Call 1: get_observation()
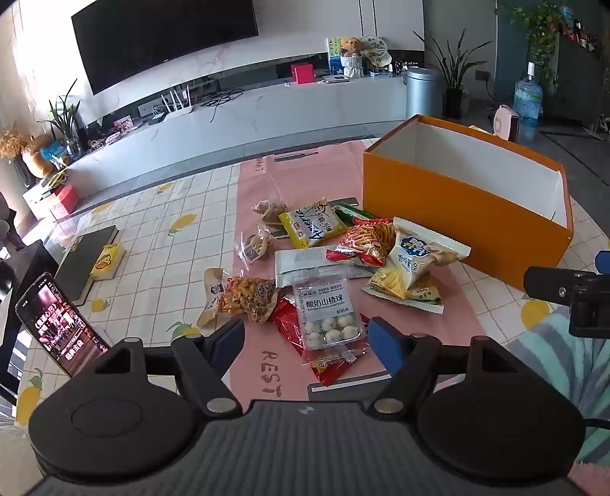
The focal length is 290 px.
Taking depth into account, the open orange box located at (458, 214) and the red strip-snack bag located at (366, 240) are 4.9 inches apart.
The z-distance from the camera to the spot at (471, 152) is 17.1 inches.
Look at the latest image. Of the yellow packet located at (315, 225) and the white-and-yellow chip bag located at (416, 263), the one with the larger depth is the yellow packet.
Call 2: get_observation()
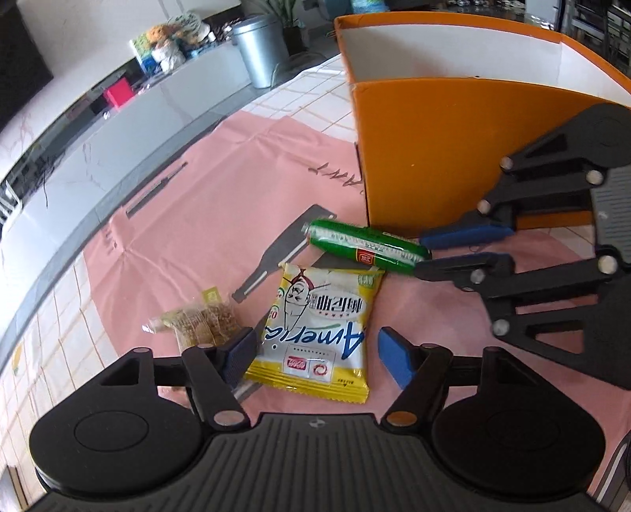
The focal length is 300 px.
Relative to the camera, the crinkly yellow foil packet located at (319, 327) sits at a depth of 5.9 inches.
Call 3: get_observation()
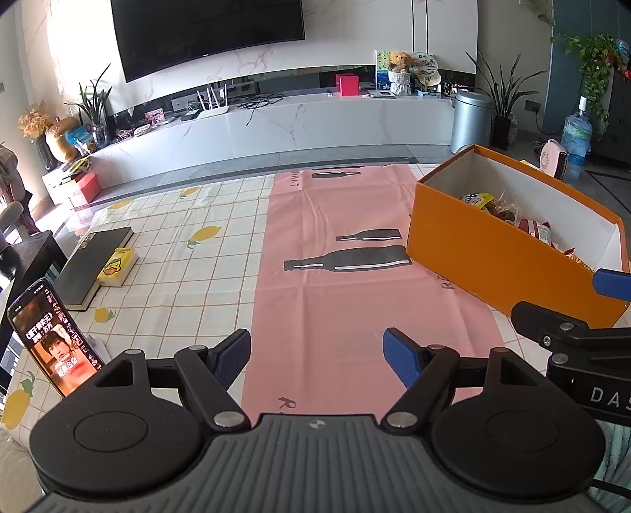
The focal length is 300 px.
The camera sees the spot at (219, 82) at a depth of 62.8 inches.
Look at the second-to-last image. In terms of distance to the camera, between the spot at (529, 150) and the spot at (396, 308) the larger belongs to the spot at (396, 308).
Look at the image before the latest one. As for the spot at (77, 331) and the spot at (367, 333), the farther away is the spot at (77, 331).
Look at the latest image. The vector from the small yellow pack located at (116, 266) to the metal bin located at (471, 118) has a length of 69.7 inches.
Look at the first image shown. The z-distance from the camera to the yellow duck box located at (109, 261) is 16.7 inches.
